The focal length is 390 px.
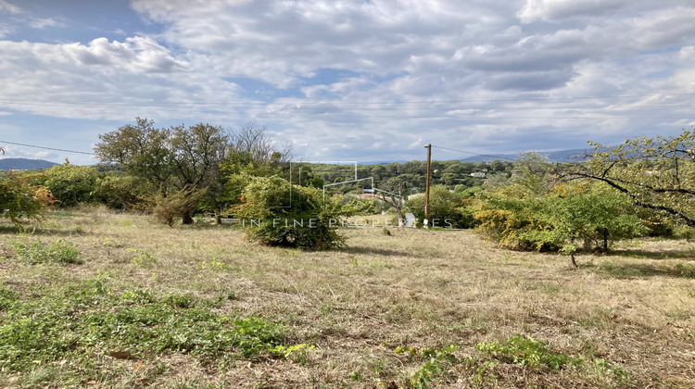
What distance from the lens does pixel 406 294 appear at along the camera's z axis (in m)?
6.39

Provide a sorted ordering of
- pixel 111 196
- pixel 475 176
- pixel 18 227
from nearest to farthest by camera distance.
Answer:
pixel 18 227, pixel 111 196, pixel 475 176

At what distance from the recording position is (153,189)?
21.3 meters

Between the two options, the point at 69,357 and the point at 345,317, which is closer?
the point at 69,357

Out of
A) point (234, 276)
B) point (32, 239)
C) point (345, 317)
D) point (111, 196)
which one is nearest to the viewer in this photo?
point (345, 317)

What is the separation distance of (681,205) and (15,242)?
14.2m

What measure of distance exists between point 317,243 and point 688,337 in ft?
32.8

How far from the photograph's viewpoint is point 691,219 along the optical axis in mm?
8133

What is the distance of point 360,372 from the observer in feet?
11.2

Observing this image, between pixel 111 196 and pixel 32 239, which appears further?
pixel 111 196

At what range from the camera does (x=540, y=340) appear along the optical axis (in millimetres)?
4348

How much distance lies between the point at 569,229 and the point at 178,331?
32.3 ft

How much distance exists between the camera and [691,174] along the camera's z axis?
7.87 meters

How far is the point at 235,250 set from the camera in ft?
36.9

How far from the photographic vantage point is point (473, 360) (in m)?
3.60

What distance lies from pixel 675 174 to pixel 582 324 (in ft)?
17.8

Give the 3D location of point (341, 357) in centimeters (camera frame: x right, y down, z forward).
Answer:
(-6, 157, 369)

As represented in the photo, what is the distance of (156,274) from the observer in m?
6.46

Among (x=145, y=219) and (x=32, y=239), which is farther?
(x=145, y=219)

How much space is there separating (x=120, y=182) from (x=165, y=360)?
22596 millimetres

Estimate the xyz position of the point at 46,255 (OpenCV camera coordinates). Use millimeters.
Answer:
(-5554, 1121, 7125)

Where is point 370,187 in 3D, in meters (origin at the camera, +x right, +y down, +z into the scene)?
(1.77, -0.54, 30.11)

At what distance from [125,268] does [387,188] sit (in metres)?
26.4
